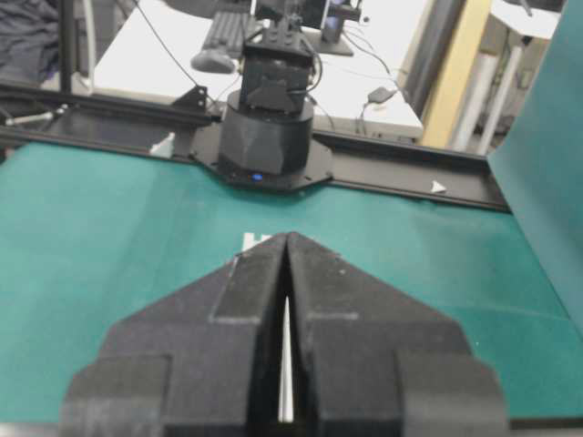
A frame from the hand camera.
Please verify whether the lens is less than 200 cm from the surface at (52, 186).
yes
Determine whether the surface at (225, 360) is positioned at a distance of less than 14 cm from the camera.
yes
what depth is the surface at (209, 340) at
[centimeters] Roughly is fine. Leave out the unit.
8
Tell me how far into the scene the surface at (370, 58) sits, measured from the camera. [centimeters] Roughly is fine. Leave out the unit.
158
